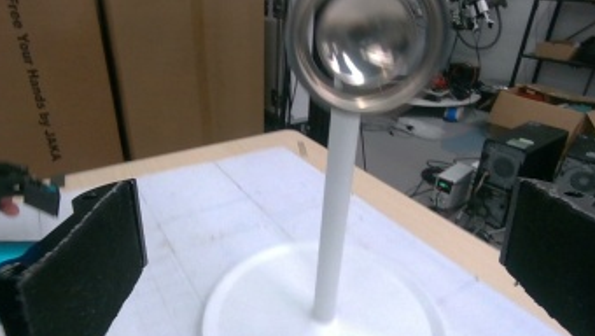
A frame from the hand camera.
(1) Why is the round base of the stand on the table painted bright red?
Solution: The stand's round base is actually white, not red.
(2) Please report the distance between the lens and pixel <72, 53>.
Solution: Around 1.599 metres.
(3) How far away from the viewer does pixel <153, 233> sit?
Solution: Roughly 0.441 metres from the viewpoint.
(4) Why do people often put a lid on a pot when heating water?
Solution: A lid keeps heat and steam in, so the water boils faster.
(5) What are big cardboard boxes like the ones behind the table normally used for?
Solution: They are normally used for packing, shipping and storing goods.
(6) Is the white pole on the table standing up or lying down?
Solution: Standing upright
